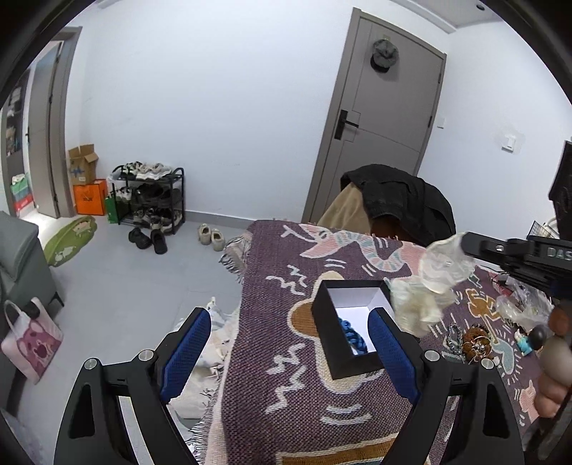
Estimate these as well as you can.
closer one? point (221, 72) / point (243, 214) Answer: Point (221, 72).
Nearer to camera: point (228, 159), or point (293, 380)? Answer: Point (293, 380).
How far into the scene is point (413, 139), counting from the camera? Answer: 4.7 feet.
